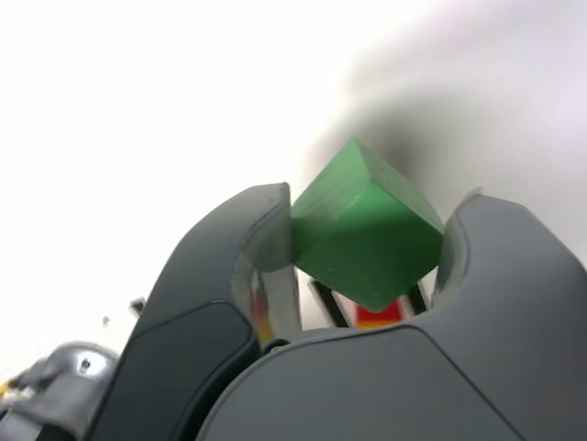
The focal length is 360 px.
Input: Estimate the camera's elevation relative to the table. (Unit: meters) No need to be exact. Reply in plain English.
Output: It's 0.28 m up.
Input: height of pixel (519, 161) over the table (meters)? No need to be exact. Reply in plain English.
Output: It's 0.00 m up.
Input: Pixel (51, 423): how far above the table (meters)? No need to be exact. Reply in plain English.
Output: It's 0.08 m up.
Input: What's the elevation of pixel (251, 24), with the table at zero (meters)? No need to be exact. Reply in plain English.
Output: It's 0.00 m up.
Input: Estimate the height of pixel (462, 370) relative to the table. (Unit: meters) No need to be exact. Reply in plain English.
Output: Its height is 0.24 m.
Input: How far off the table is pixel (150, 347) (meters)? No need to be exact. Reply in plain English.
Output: Its height is 0.23 m.
